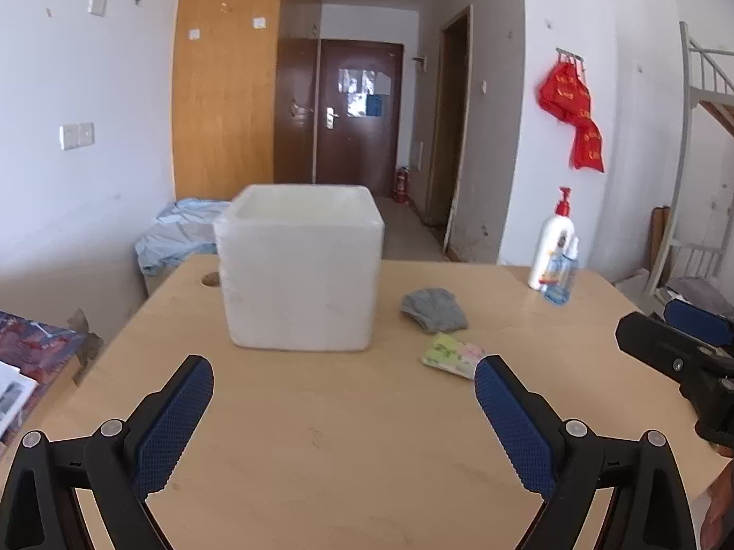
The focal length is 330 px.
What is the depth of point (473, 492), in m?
0.214
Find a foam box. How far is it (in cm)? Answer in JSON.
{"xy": [301, 266], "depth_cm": 33.4}
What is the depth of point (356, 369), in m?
0.360
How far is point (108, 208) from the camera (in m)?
1.073
